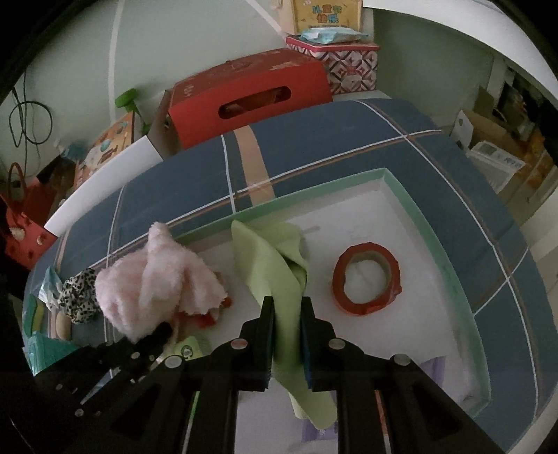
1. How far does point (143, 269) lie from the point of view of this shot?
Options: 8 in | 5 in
5 in
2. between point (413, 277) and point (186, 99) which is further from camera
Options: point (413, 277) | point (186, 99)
point (186, 99)
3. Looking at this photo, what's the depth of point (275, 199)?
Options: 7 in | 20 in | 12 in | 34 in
7 in
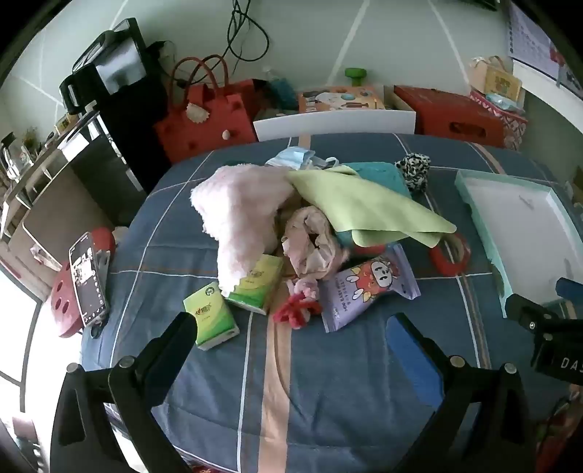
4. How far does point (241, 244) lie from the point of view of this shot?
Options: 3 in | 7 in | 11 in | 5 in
7 in
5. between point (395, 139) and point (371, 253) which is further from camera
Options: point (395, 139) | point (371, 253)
point (395, 139)
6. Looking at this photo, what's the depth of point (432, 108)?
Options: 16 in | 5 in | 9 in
16 in
